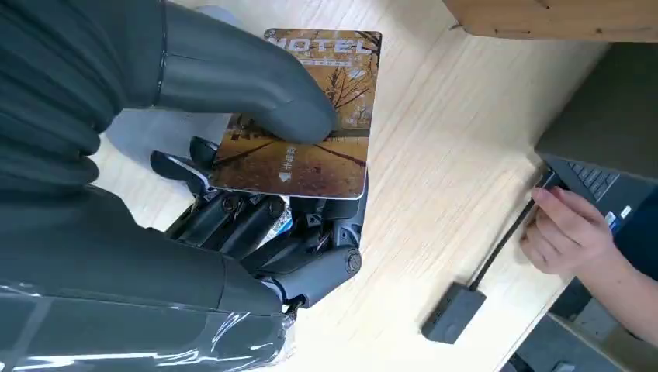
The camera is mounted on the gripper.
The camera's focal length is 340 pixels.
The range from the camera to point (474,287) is 14.6 in.
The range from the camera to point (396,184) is 10.8 in.
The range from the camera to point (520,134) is 12.5 in.
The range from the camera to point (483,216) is 13.5 in.
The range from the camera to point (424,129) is 10.4 in.
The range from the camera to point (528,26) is 7.7 in.
